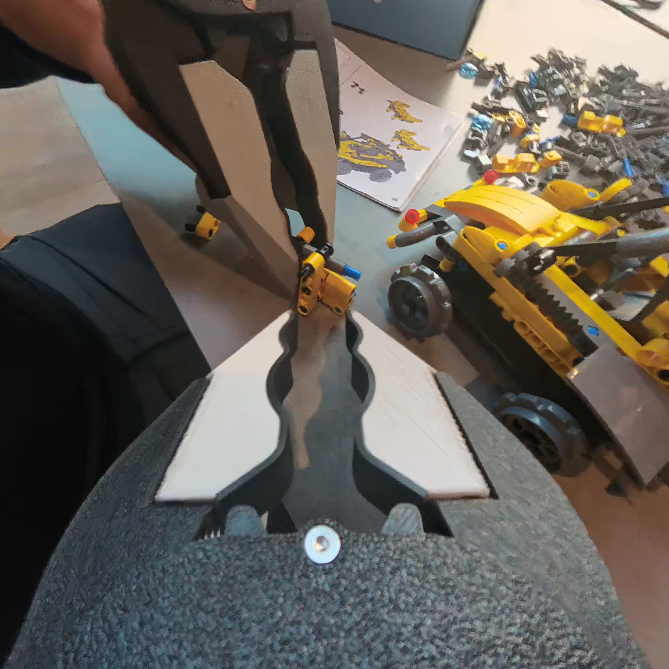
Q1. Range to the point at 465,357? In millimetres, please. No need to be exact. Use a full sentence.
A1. The distance from the camera to the point at 465,357 is 176 millimeters.

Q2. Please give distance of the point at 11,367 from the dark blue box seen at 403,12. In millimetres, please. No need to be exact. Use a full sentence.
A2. The Euclidean distance from the point at 11,367 to the dark blue box seen at 403,12 measures 408 millimeters.

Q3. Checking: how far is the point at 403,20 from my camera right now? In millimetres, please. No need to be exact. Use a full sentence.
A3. From the lens, the point at 403,20 is about 295 millimeters away.

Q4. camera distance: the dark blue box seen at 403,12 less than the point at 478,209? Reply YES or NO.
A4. NO

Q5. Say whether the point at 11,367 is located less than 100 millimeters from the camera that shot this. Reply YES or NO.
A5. NO

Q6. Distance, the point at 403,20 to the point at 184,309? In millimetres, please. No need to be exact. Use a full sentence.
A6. The real-world distance between the point at 403,20 and the point at 184,309 is approximately 331 millimeters.

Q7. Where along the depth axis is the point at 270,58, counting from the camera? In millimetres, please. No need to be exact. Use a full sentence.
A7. Seen from the camera, the point at 270,58 lies at a depth of 136 millimeters.

